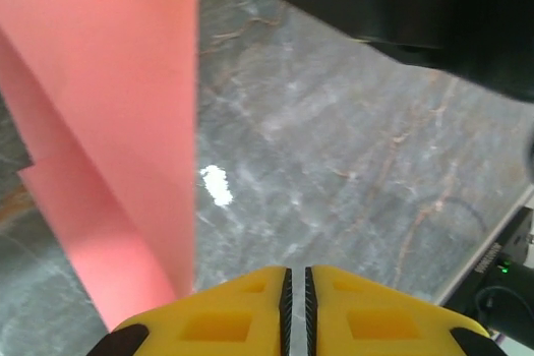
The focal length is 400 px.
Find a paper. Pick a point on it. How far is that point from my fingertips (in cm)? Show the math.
Where the fingertips would meet: at (298, 283), depth ≈ 9.4 cm
Paper: at (84, 11), depth ≈ 9.3 cm
Forward = object depth − fingertip depth = 9.3 − 9.4 = -0.1 cm
Right of the fingertips ≈ -5.0 cm
Down from the fingertips ≈ -6.4 cm
Straight-line distance = √(forward² + right² + down²) = √((-0.1)² + (-5.0)² + (-6.4)²) = 8.1 cm
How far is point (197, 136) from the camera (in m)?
0.122
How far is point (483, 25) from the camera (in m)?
0.059
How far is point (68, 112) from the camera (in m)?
0.096
